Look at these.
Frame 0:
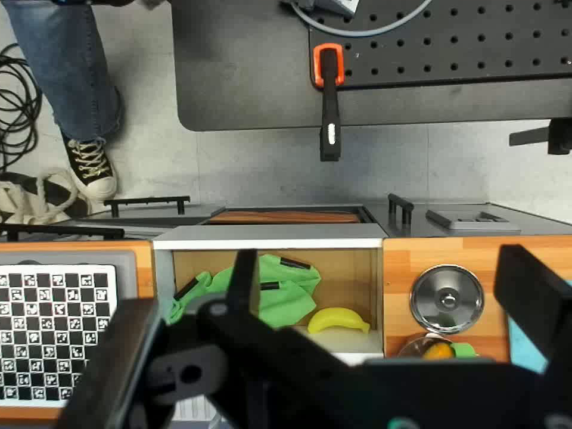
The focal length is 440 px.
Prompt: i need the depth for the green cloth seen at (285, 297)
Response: 68.4 cm.

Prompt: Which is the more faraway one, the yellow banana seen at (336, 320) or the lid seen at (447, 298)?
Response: The yellow banana.

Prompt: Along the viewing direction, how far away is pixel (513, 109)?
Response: 43.1 cm.

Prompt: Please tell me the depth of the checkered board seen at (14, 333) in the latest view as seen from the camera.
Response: 62.4 cm.

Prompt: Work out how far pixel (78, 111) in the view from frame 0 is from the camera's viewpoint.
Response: 102.9 cm.

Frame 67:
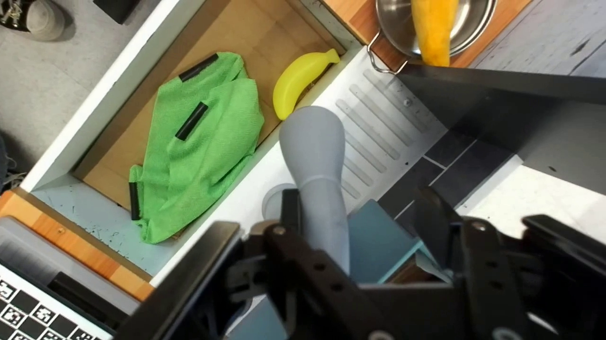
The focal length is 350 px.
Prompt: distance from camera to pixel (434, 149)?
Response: 33.8 cm.

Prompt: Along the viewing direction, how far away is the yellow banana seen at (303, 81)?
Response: 40.1 cm.

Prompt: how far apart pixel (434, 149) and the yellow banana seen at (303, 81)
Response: 16.5 cm.

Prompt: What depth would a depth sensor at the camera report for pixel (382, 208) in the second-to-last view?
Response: 98.1 cm.

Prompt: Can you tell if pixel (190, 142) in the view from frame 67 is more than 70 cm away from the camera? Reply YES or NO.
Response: NO.

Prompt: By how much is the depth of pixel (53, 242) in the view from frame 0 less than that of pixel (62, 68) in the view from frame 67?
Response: 18.9 cm.

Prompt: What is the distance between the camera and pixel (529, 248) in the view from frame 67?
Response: 11.8 cm.

